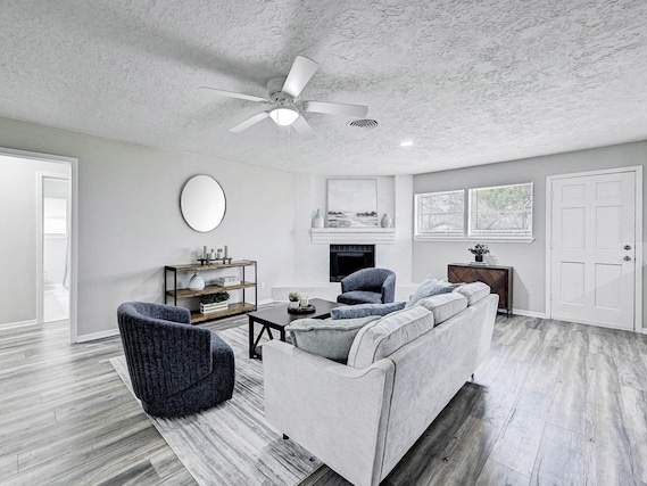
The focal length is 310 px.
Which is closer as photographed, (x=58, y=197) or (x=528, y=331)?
(x=528, y=331)

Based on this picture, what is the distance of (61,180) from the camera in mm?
4112

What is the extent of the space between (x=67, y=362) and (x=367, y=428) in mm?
3112

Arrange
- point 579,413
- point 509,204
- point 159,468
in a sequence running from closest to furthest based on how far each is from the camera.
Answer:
point 159,468 < point 579,413 < point 509,204

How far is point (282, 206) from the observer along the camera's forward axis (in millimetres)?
5729

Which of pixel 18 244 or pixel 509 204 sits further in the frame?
pixel 509 204

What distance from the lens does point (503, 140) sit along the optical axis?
391 cm

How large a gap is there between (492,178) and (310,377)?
4879 millimetres

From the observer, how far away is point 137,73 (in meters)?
2.19

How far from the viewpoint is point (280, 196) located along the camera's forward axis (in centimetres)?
568

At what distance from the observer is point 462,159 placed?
487 centimetres

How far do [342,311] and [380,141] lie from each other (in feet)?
8.66

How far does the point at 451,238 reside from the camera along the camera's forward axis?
556 centimetres

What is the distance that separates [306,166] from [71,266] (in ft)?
11.8

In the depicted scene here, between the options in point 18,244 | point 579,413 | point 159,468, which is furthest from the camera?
point 18,244

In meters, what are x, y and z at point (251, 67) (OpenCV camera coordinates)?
(-0.51, -1.23, 2.16)

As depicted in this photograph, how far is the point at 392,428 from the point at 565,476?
1.02 metres

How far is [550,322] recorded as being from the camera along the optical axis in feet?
14.8

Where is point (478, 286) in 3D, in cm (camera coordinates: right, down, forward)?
(128, 36, 266)

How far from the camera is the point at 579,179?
4.46 meters

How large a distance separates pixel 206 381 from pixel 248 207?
3.42 m

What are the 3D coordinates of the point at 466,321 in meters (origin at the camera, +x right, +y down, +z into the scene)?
(0.97, 0.54, 2.17)

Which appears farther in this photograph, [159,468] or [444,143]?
[444,143]
